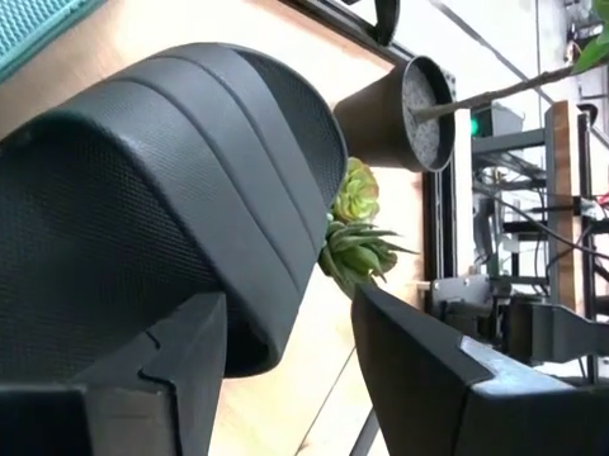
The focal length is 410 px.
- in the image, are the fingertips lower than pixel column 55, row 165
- Yes.
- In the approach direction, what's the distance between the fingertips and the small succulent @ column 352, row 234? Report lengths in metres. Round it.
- 0.23 metres.
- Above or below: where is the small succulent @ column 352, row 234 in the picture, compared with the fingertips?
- Above.
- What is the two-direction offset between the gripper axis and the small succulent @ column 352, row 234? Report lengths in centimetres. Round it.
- 7 centimetres right, 7 centimetres down.
